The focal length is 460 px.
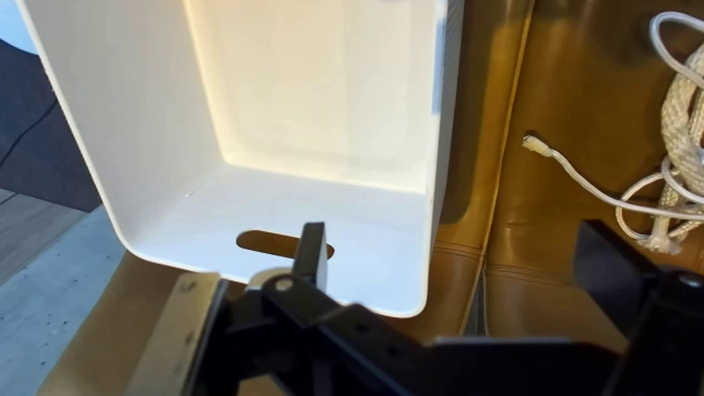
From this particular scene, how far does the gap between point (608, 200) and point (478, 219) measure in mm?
122

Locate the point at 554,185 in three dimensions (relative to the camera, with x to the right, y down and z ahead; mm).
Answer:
(197, -12, 439)

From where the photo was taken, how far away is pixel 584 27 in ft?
1.178

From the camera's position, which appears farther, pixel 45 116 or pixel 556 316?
pixel 45 116

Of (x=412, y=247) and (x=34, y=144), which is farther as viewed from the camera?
(x=34, y=144)

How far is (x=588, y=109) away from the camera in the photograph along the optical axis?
39.2 centimetres

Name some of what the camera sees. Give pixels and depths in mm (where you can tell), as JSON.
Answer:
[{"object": "box", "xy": [321, 89], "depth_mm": 447}, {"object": "white rope", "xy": [679, 121]}]

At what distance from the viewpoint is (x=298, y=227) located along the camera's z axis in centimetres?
46.4

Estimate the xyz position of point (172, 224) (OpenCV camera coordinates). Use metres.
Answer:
(-0.182, 0.027, 0.474)

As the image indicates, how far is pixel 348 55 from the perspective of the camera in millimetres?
419

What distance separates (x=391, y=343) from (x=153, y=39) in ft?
1.379

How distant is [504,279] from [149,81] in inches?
15.89

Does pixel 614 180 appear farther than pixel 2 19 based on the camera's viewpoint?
No

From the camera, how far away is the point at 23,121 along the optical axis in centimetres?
170.6

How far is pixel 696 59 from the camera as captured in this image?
1.135ft

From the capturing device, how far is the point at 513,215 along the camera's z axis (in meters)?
0.466

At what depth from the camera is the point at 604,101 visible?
1.265 feet

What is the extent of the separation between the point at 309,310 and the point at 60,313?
0.727 metres
